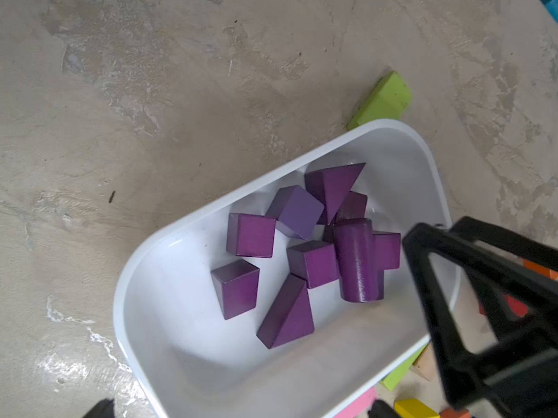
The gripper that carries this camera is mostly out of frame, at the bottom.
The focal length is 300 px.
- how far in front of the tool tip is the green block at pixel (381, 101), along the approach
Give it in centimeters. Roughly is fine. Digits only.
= 22
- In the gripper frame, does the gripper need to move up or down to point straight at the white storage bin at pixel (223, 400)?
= down
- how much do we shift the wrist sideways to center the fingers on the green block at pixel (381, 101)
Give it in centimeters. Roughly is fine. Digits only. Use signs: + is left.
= -12
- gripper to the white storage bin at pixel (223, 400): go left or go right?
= left
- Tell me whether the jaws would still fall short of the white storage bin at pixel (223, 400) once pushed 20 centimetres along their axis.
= no
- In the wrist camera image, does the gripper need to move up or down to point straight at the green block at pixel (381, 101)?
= up
